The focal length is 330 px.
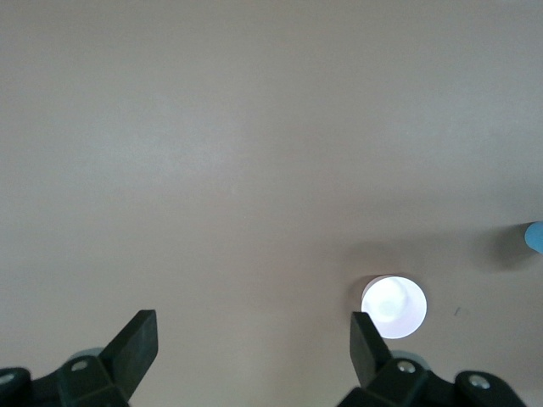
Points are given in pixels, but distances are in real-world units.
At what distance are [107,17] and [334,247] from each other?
23.32 inches

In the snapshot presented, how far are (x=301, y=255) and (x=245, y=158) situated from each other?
21.3cm

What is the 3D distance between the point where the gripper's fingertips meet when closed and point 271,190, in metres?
0.463

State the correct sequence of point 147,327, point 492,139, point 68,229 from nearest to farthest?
1. point 147,327
2. point 492,139
3. point 68,229

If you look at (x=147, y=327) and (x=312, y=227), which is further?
(x=312, y=227)

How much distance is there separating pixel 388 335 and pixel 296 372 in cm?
19.7

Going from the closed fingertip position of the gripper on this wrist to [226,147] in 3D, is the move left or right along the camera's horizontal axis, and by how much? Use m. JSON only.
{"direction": "left", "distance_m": 0.077}

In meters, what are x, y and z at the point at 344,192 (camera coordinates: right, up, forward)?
(0.130, 0.028, 0.614)

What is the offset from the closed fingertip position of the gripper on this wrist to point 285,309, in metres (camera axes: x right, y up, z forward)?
(0.033, -0.137, 0.479)

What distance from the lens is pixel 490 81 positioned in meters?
0.584

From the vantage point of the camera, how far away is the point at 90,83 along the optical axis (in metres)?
0.603

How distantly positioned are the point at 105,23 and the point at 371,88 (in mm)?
495

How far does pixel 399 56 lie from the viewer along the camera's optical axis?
0.583 m

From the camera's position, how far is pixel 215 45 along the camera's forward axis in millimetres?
589

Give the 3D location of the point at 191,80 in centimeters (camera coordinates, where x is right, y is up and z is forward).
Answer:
(-15.1, 23.2, 59.8)

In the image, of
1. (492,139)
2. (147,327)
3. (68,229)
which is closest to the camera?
(147,327)

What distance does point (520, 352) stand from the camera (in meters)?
0.640

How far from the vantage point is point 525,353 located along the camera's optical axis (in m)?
0.640

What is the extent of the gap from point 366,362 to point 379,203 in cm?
52.0

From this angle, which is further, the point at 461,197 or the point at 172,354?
the point at 172,354

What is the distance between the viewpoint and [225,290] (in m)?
0.641

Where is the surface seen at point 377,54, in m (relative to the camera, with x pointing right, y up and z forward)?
(0.184, 0.273, 0.584)

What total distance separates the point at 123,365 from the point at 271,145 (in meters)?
0.519

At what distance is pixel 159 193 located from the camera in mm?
623

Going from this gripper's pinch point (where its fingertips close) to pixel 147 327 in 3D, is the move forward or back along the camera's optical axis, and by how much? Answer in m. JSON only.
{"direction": "back", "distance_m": 0.023}

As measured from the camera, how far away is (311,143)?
0.605m

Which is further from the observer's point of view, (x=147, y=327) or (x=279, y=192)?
(x=279, y=192)
